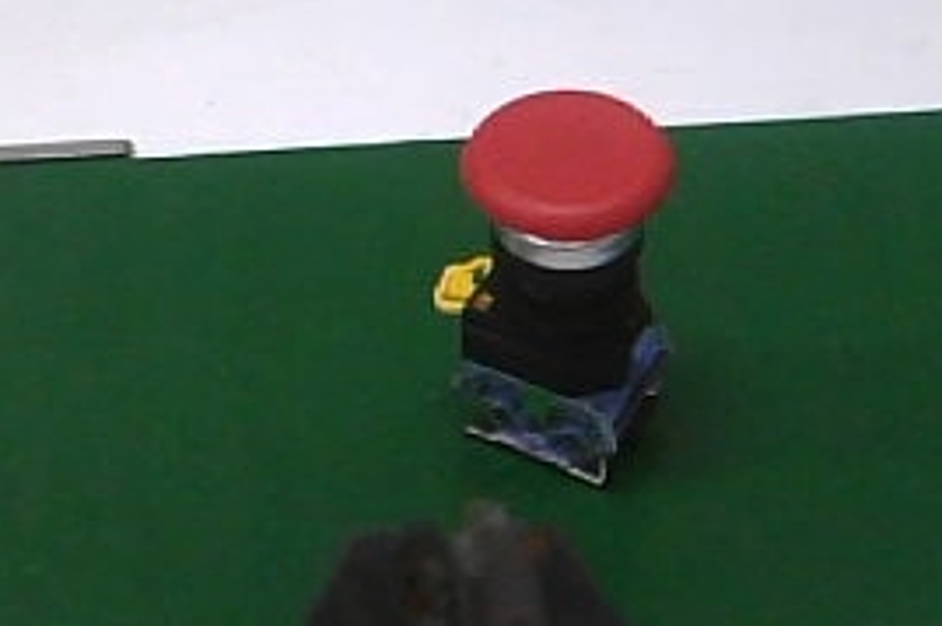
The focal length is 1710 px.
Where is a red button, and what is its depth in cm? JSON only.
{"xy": [565, 166], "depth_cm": 30.7}
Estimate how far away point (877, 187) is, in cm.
40.9
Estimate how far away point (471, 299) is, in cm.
34.3
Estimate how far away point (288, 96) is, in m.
0.55
